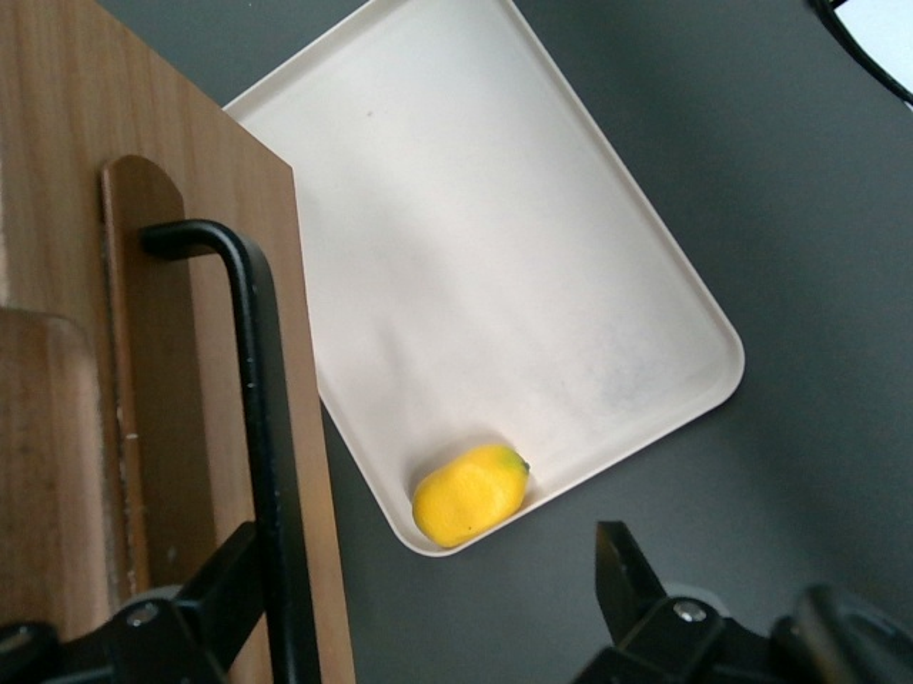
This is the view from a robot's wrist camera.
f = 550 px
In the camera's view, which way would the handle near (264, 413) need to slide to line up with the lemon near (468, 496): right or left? right
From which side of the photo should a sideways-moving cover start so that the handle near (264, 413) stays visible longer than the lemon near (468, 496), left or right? right
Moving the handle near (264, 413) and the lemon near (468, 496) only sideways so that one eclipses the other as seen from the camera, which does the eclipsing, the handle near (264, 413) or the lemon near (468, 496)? the handle
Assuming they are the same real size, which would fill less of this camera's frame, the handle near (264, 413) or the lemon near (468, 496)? the lemon
